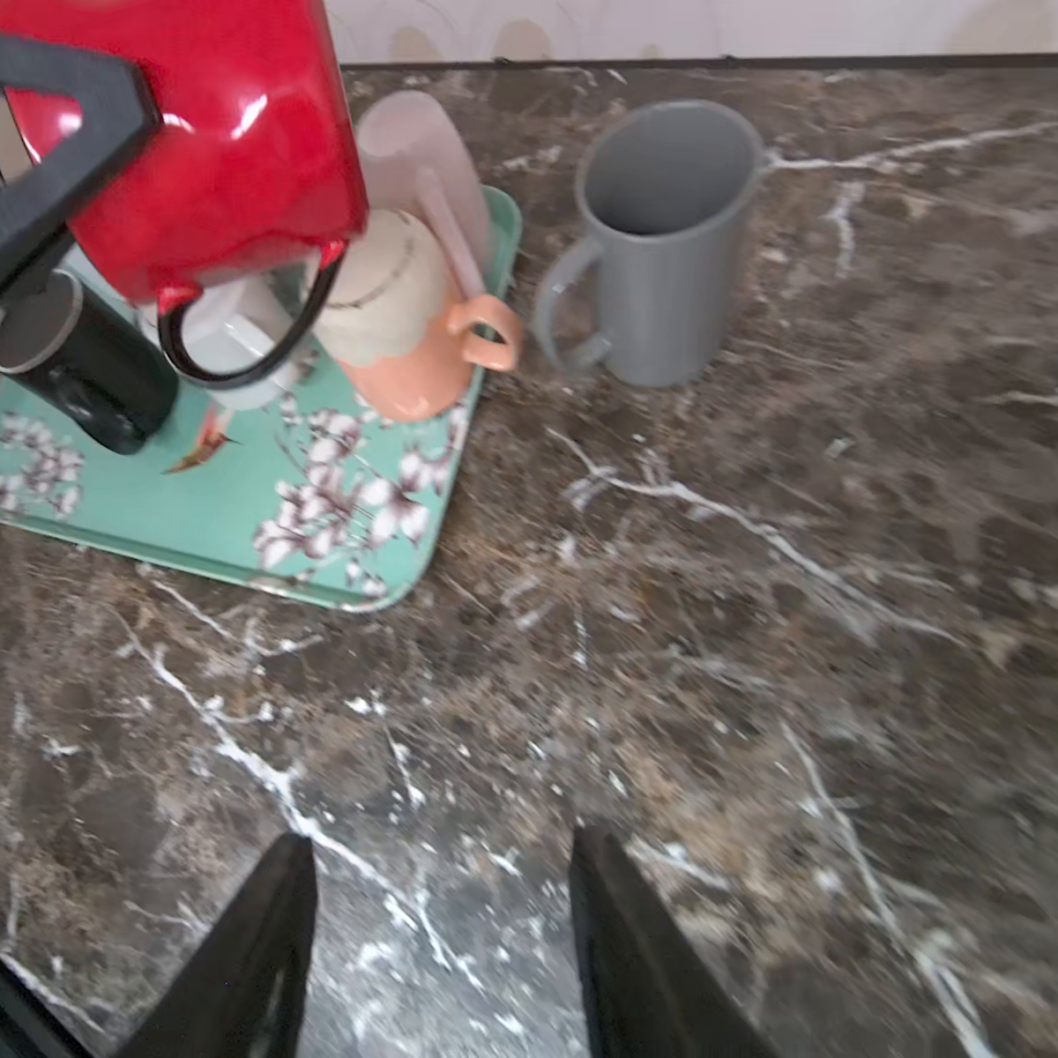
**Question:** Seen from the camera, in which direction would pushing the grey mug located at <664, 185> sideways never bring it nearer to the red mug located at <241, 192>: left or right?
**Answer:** right

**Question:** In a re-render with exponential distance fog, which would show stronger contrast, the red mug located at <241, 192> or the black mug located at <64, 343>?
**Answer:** the red mug

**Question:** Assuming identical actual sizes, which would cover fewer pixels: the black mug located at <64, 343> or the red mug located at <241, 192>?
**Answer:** the black mug

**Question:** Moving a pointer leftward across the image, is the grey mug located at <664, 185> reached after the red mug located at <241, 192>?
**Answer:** no

